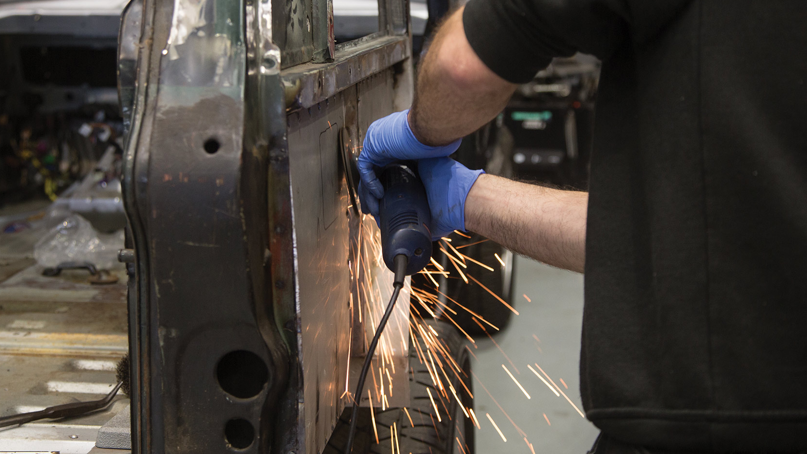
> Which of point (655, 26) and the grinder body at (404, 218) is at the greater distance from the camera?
The grinder body at (404, 218).
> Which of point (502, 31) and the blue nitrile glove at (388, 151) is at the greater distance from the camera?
The blue nitrile glove at (388, 151).
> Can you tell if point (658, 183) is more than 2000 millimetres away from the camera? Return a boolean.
False
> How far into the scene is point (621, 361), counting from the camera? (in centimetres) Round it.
Approximately 97 centimetres.
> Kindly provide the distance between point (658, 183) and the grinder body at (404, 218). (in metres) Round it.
Approximately 0.39 metres.
